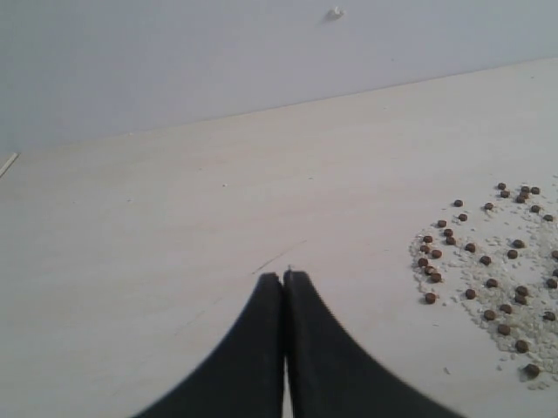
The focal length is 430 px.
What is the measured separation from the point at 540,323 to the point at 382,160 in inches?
10.10

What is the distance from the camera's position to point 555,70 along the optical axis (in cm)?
66.1

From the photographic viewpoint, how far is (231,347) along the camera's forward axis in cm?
8.0

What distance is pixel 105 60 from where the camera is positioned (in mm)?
635

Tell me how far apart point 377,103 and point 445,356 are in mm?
442

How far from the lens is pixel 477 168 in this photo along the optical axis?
47.6 cm

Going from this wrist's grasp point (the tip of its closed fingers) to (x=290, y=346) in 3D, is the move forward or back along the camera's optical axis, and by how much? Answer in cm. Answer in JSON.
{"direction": "back", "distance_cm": 2.7}

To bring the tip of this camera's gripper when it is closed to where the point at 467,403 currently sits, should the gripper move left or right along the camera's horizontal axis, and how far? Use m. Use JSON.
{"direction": "right", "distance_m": 0.116}

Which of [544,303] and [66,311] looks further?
[66,311]

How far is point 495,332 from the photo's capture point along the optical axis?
1.003 ft

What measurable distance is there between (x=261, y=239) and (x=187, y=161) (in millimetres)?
219

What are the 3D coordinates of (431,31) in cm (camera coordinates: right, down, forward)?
(23.4, -24.0, 65.8)

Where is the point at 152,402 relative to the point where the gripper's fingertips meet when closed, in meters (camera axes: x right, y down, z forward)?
(-0.089, 0.116, 0.182)

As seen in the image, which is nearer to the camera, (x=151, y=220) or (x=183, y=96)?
(x=151, y=220)

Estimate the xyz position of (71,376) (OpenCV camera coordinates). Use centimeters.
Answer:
(-15.6, 14.2, 32.9)

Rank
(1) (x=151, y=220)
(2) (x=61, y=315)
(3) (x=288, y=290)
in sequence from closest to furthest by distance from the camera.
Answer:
(3) (x=288, y=290) < (2) (x=61, y=315) < (1) (x=151, y=220)

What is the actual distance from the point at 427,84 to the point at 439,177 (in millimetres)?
277

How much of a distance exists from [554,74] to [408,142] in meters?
0.29

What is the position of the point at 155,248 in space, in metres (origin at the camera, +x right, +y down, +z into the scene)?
(-0.126, 0.061, 0.443)

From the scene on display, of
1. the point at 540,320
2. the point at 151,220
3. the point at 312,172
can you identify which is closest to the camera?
the point at 540,320

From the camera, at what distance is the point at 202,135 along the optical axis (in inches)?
25.95

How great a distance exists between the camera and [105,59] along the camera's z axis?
63.4 centimetres

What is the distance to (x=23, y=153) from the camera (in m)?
0.70

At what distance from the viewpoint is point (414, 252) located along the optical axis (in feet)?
1.25

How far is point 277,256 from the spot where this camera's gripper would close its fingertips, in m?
0.29

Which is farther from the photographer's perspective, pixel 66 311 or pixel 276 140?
pixel 276 140

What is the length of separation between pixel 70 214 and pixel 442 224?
42.3 centimetres
